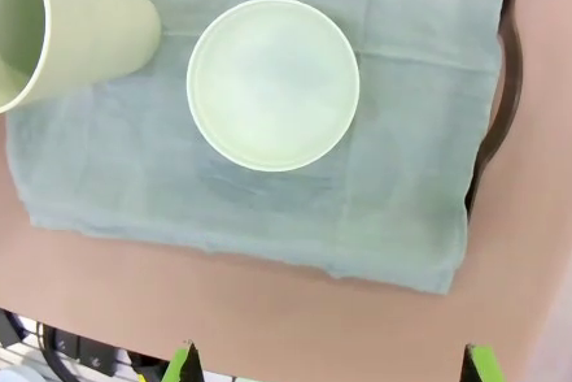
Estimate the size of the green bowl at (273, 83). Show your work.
Real span: about 11.7 cm
Opposite edges: (196, 123), (351, 45)
Span in the image = sqrt((351 - 196)^2 + (123 - 45)^2) = 174 px
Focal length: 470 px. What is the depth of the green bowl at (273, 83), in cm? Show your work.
Depth = focal length * real span / span in the image = 470 * 11.7 / 174 = 31.6 cm
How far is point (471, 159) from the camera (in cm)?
33.4
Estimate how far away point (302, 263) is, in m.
0.393
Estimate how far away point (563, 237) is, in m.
0.369
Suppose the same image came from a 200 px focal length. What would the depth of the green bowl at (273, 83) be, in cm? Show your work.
Depth = focal length * real span / span in the image = 200 * 11.7 / 174 = 13.4 cm
